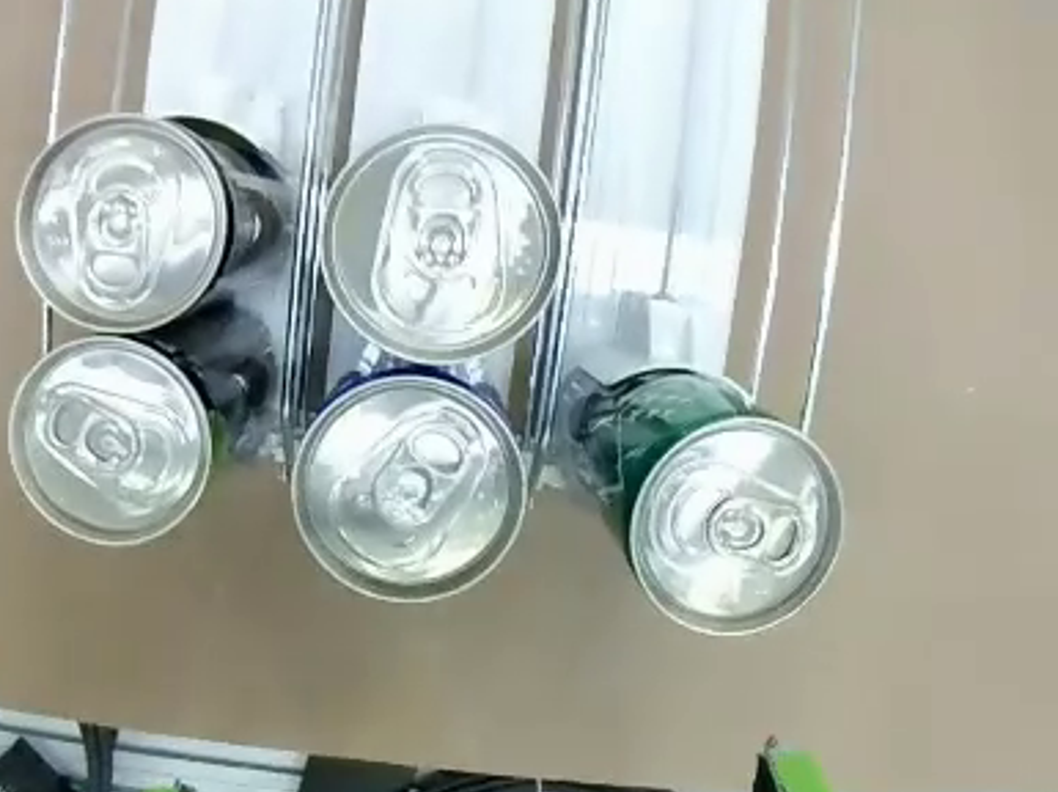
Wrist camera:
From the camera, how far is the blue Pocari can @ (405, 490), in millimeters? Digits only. 217
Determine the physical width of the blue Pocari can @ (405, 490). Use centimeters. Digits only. 5.1
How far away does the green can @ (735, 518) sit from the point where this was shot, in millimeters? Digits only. 217
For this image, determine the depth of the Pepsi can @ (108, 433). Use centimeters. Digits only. 23.2
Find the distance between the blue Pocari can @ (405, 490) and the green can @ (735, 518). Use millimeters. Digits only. 75
